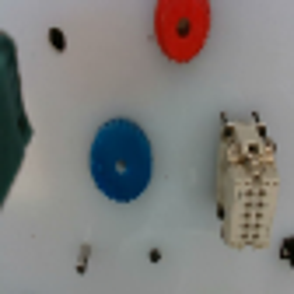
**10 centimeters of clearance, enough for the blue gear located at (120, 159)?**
Yes

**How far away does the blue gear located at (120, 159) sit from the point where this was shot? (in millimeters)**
Approximately 301 millimeters

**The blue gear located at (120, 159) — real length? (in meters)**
Approximately 0.092 meters

